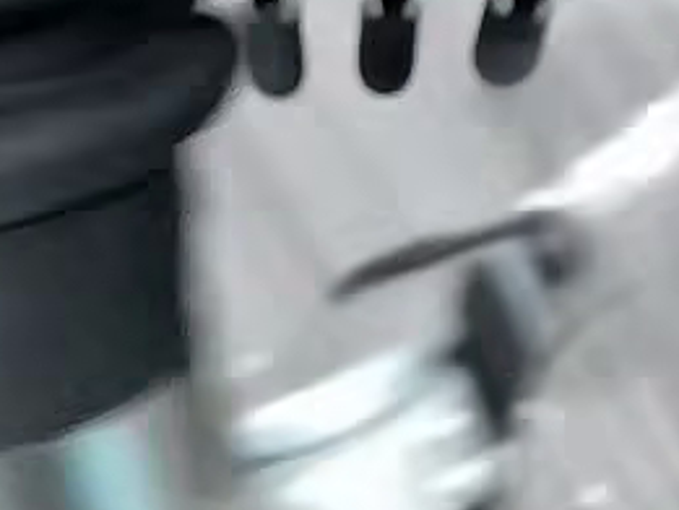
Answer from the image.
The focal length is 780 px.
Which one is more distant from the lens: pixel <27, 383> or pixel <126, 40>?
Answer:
Pixel <27, 383>.
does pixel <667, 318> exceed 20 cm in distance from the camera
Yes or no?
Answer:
Yes.
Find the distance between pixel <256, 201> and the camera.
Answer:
55.2 cm.
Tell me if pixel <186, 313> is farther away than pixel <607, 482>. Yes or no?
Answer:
No.
